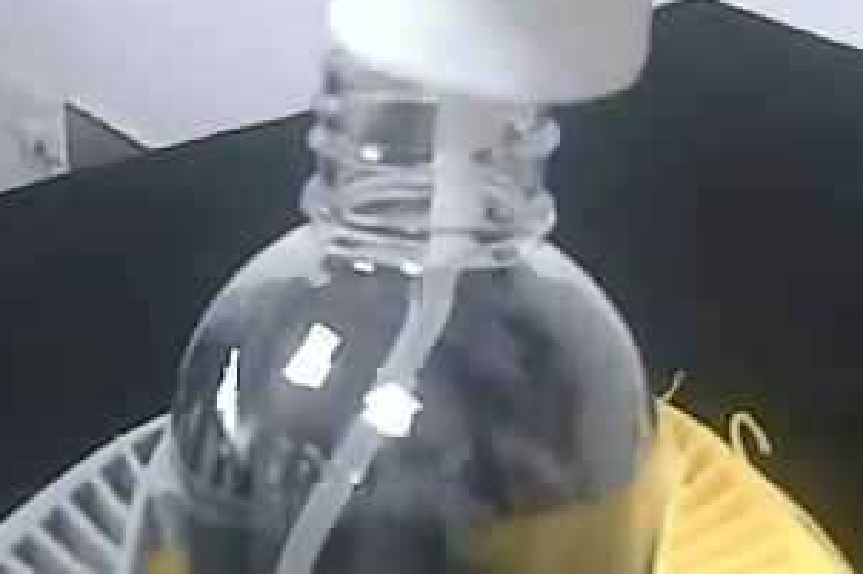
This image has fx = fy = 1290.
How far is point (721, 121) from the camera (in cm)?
66.9
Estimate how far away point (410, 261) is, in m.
0.105
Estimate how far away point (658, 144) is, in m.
0.640
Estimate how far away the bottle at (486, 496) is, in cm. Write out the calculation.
True size ≈ 4.0 cm
Opposite edges: (181, 496), (658, 496)
Size in pixels = 658 − 181 = 477 px
Distance = focal length × true size / size in pixels = 1290 × 4.0 / 477 = 10.8 cm
